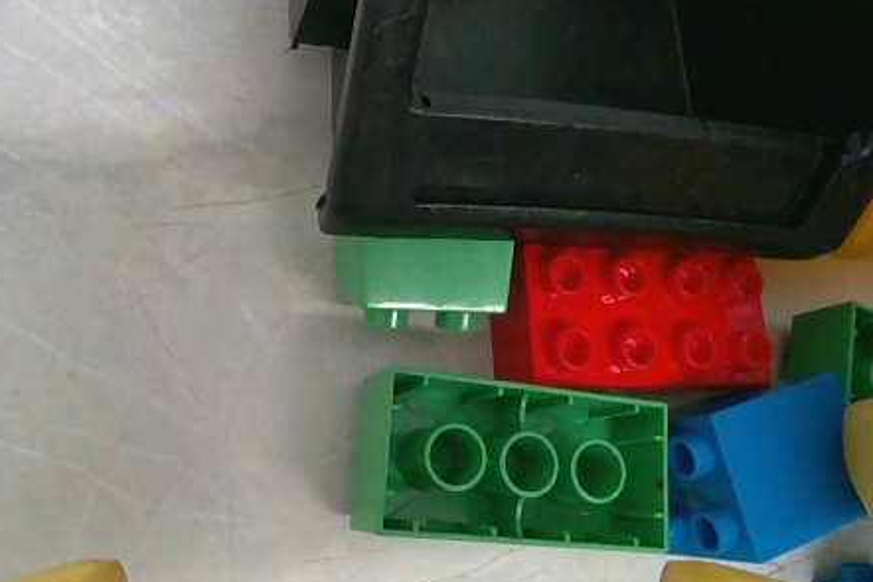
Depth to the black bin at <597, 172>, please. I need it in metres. In camera coordinates, the black bin at <597, 172> has a depth of 0.148 m.
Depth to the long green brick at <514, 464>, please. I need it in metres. In camera coordinates, the long green brick at <514, 464> has a depth of 0.163 m.
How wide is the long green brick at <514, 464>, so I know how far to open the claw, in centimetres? The long green brick at <514, 464> has a width of 3.1 cm.
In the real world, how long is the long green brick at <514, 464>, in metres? The longest measurement of the long green brick at <514, 464> is around 0.065 m.
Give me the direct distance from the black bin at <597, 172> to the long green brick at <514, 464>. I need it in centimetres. The straight-line distance between the black bin at <597, 172> and the long green brick at <514, 464> is 6.2 cm.
